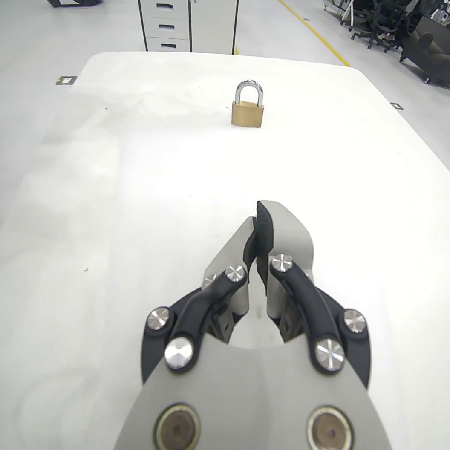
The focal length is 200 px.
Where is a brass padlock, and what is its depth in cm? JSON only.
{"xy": [245, 113], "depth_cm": 29.3}
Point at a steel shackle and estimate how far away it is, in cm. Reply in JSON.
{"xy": [245, 83], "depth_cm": 26.8}
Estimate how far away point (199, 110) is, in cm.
31.8
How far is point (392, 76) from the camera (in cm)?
270.9
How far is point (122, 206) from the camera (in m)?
0.208
